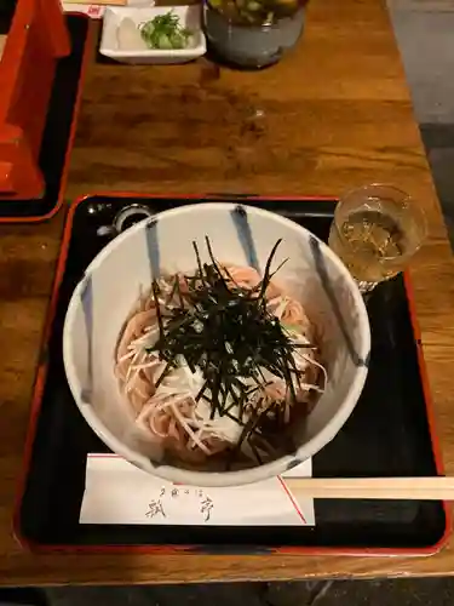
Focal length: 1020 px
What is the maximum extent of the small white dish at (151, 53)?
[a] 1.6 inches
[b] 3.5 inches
b
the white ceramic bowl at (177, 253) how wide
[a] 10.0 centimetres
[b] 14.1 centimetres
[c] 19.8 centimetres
c
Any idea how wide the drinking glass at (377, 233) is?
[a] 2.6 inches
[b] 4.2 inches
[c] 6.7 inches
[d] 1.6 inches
a
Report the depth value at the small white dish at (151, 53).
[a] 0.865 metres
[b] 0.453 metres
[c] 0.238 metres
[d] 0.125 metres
a
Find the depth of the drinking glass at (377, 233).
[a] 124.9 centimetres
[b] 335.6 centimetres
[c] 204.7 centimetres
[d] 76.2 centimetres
d
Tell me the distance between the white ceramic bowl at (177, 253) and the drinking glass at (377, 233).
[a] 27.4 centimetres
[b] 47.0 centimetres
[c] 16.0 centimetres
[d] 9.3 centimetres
c
